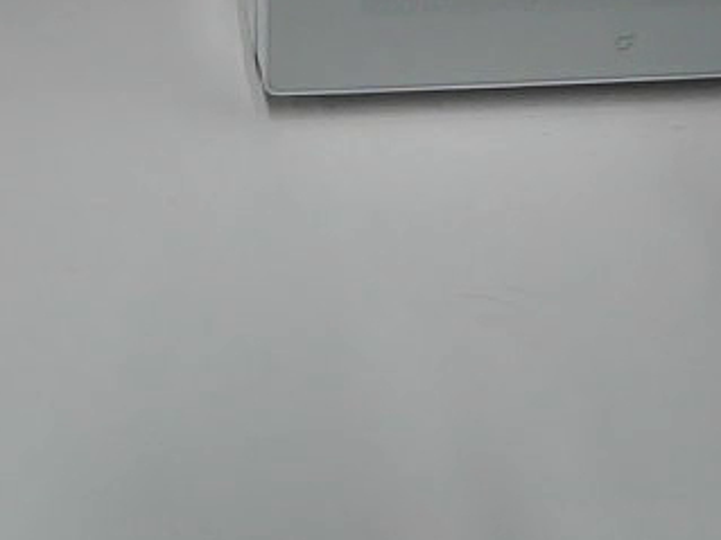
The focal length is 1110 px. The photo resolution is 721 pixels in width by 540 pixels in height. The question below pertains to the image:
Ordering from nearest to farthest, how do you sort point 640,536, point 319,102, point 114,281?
point 640,536, point 114,281, point 319,102

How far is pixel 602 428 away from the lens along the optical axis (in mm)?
413

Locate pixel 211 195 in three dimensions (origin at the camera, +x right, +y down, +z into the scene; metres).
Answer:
(-0.064, -0.032, 0.476)

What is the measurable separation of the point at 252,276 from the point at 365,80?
0.104m

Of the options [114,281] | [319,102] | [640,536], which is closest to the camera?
[640,536]

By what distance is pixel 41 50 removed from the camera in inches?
20.83

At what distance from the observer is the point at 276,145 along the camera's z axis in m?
0.498

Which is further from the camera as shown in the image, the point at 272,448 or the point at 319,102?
the point at 319,102

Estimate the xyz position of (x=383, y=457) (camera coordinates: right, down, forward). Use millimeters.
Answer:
(8, 67, 401)

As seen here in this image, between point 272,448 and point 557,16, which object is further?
point 557,16

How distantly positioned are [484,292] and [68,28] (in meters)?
0.246

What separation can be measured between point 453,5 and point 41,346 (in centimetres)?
21.3

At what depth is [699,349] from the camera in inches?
17.26

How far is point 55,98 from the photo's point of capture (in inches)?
20.06

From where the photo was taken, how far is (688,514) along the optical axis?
0.393 m

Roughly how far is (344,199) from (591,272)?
0.108m

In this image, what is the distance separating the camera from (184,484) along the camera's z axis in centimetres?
39.0

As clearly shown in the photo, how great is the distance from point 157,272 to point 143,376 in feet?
0.163

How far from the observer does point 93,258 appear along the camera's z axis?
45.2cm

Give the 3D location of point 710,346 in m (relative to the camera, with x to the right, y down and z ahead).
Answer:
(0.138, 0.030, 0.439)

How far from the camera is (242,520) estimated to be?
0.383 m

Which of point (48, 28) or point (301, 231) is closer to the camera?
point (301, 231)

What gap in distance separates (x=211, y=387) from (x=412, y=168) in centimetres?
14.1
